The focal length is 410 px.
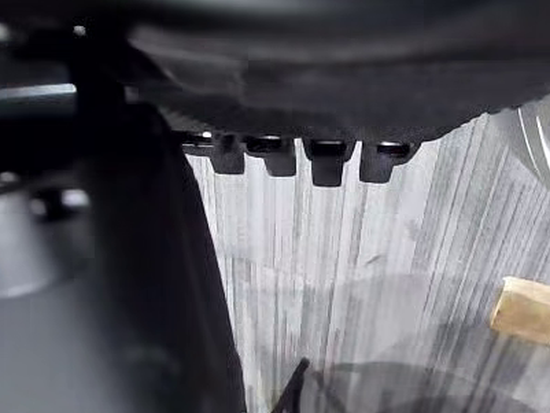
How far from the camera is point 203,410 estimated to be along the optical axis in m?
0.078

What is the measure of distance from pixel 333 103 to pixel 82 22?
0.111ft

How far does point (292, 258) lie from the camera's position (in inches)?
32.07

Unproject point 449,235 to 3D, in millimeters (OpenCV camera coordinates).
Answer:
(297, 50, 673)

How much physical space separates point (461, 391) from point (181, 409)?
875mm

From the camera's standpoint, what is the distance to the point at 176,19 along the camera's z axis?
0.049m

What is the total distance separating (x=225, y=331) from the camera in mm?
88

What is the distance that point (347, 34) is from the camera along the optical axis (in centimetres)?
4.8

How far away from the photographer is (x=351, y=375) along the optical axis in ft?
2.828

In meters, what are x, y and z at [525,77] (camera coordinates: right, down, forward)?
(0.036, -0.019, 0.055)

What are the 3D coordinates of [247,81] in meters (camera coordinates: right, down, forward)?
(-0.004, -0.018, 0.059)

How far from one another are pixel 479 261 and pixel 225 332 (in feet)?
2.262

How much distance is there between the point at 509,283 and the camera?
2.180ft

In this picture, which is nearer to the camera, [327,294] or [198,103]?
[198,103]

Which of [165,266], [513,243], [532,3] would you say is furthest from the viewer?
[513,243]

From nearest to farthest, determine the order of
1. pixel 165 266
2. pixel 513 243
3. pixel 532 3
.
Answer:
pixel 532 3
pixel 165 266
pixel 513 243

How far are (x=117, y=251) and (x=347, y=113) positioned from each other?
0.040 m

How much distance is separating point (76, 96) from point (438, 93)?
0.049 meters

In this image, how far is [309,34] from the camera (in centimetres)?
4.9

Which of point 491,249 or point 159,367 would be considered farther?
point 491,249

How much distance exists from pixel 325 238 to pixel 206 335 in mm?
697

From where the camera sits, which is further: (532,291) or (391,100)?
(532,291)

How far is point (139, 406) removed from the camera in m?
0.067
